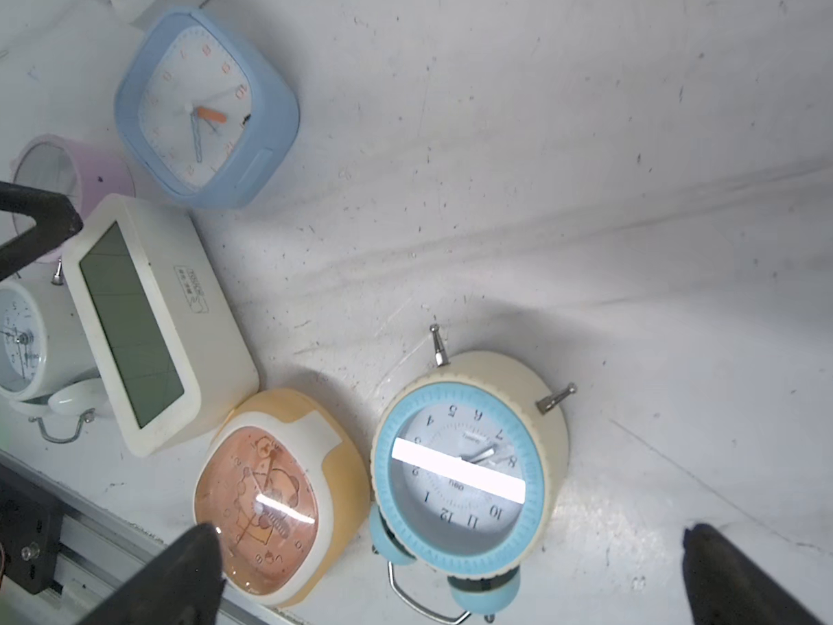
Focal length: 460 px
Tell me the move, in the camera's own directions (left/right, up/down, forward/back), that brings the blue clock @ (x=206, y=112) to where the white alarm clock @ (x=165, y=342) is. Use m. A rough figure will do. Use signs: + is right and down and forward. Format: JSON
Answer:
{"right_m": -0.02, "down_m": 0.12, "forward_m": -0.01}
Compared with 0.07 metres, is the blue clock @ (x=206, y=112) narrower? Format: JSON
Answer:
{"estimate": false}
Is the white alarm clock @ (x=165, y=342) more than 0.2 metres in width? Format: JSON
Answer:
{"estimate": false}
